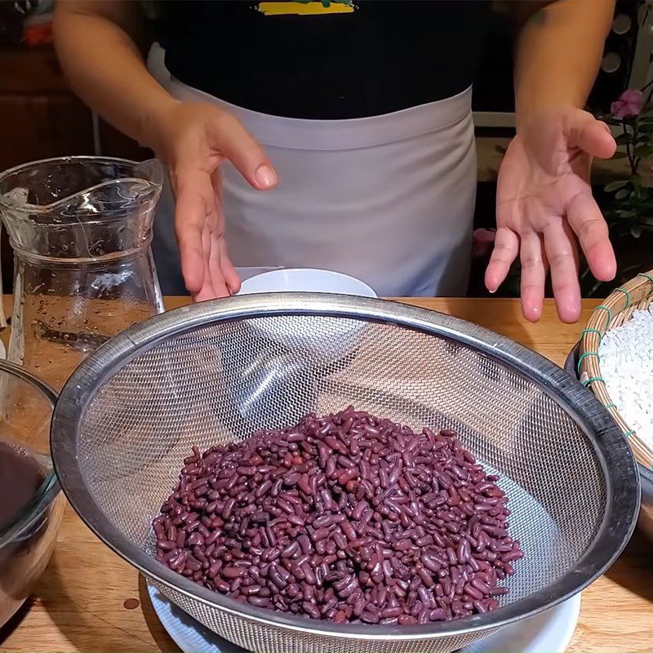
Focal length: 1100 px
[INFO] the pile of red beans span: 20.2 cm.
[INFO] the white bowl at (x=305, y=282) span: 10.1 cm.
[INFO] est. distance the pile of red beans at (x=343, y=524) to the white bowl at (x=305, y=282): 27.3 cm.
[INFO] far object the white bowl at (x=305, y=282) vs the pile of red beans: The white bowl.
